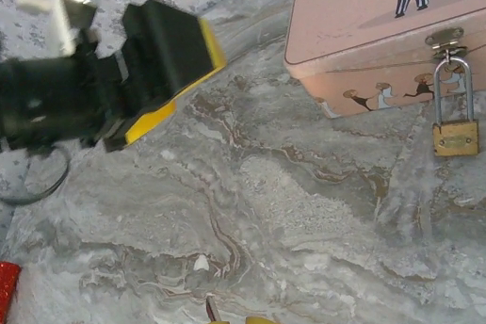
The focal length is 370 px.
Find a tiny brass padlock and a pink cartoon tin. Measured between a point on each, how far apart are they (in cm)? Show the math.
Tiny brass padlock: at (454, 137), depth ≈ 27.6 cm
Pink cartoon tin: at (371, 36), depth ≈ 27.2 cm
Gap across the image ≈ 9.8 cm
Depth gap = 27.6 − 27.2 = 0.4 cm
Distance = √(gap across the image² + depth gap²) = √(9.8² + 0.4²) = 9.8 cm
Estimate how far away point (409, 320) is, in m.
0.266
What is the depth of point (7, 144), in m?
0.222
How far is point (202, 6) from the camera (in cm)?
61.2
